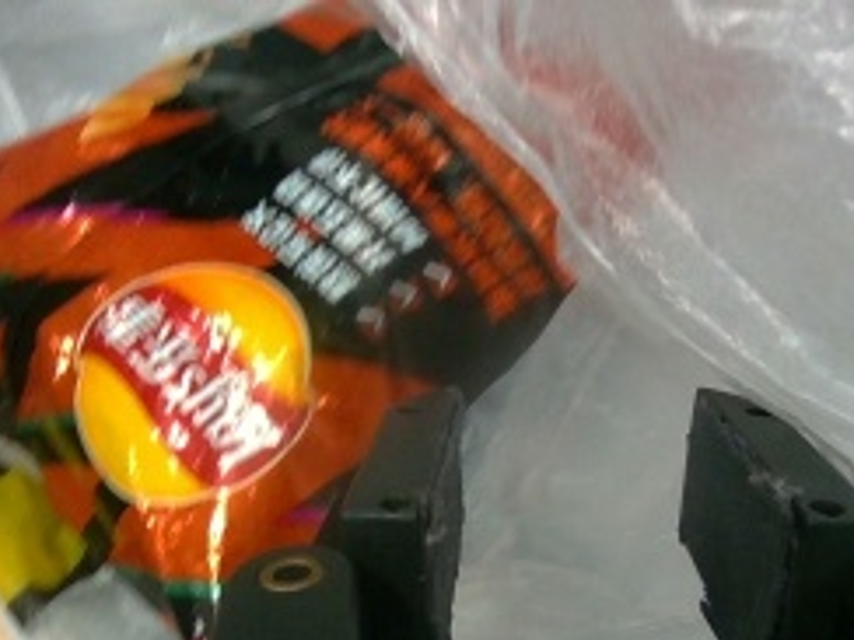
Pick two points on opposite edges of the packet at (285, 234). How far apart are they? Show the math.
Actual span ≈ 11.6 cm
Edges: (5, 440), (454, 111)
Span in the image = √((454 − 5)² + (440 − 111)²) = 557 px
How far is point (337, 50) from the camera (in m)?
0.17
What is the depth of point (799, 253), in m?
0.23
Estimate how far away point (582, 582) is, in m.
0.19
